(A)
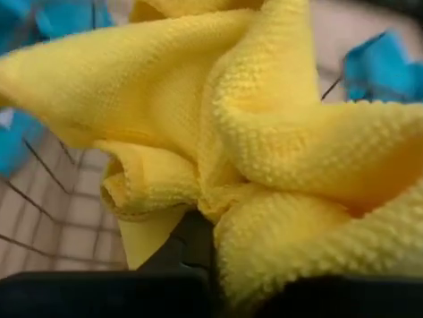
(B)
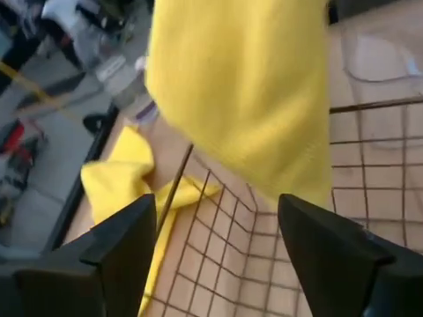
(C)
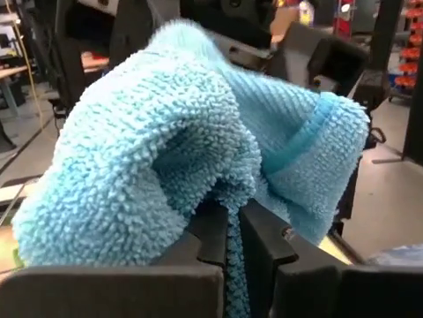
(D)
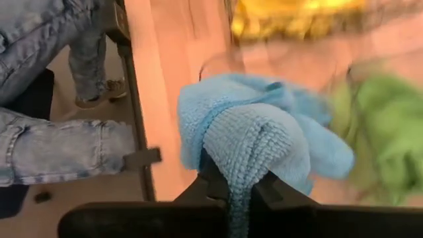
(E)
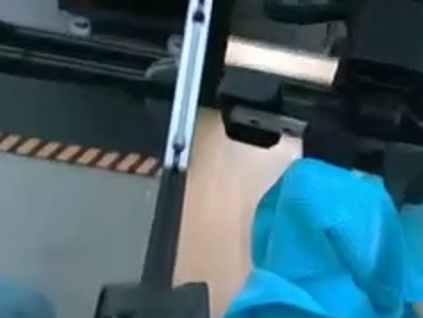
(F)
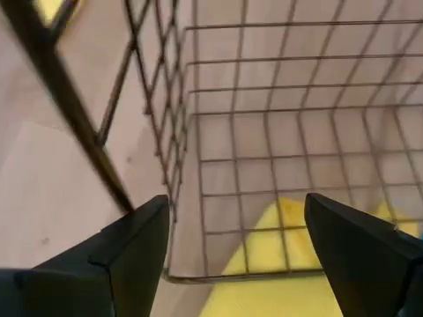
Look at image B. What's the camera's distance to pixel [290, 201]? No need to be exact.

4 inches

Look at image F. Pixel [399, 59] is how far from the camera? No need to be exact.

10 inches

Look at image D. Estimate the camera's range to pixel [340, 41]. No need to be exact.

15 inches

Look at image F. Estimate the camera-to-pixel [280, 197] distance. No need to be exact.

9 inches

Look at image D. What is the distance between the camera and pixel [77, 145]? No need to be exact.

20 inches

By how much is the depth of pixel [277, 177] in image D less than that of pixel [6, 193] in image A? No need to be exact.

6 inches

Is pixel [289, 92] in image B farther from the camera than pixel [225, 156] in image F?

nope

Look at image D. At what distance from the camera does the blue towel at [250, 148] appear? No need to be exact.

3 inches

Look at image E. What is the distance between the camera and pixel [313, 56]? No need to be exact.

28 inches

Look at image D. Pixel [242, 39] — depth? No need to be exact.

15 inches

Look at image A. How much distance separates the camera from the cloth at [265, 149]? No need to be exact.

3 inches

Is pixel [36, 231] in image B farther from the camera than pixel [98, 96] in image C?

yep

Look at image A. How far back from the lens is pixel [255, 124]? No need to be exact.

3 inches

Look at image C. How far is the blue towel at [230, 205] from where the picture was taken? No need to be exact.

4 inches

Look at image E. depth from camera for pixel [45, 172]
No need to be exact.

72 inches

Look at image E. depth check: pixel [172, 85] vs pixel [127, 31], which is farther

pixel [127, 31]

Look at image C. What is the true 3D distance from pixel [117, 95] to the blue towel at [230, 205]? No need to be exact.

2 inches

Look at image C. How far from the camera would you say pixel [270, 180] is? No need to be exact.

4 inches

